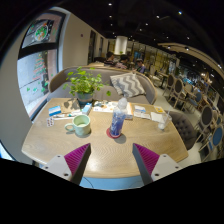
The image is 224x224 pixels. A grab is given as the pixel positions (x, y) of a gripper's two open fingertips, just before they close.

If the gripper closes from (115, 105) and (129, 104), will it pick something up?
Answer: Yes

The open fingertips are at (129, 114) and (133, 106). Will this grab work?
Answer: No

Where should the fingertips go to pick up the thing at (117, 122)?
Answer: [[113, 105], [131, 105]]

